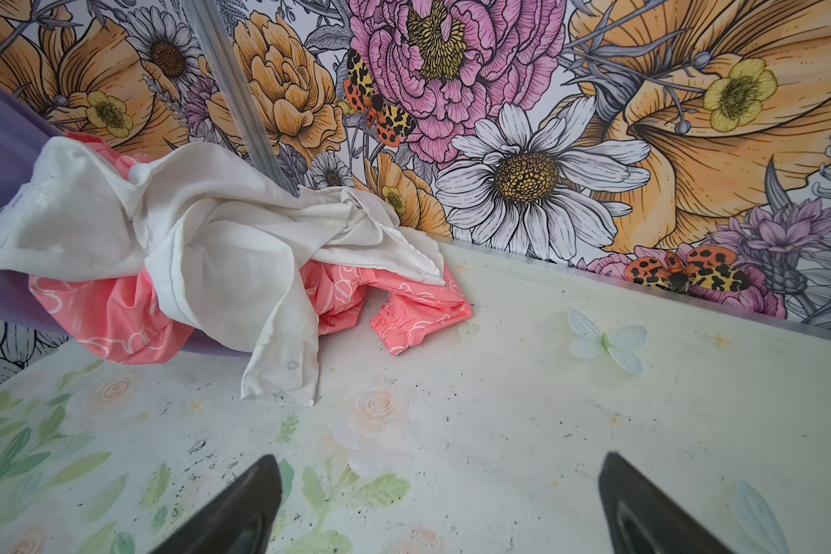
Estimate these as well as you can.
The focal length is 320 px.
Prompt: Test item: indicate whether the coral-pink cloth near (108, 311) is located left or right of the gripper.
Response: left

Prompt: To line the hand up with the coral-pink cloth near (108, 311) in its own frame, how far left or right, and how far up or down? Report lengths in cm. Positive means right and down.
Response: (-34.0, 8.3)

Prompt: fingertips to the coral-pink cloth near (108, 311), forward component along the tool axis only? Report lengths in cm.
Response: 23.0

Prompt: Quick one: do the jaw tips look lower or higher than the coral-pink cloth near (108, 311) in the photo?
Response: lower

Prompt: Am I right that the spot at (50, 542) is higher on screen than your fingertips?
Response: no

